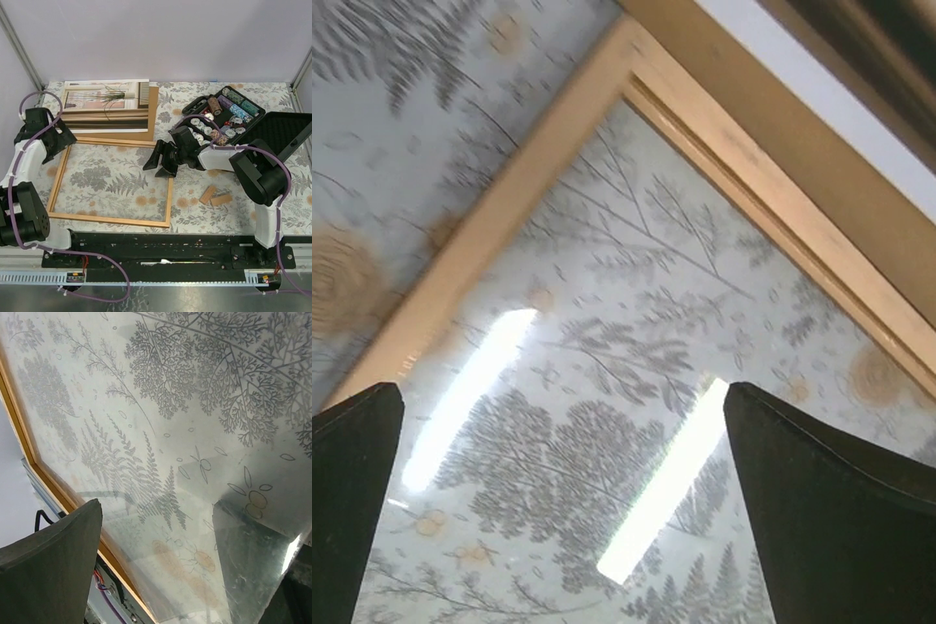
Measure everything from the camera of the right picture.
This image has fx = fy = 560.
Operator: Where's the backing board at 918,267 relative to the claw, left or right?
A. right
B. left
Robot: A
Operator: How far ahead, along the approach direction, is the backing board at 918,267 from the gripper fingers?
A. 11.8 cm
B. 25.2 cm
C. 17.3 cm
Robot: A
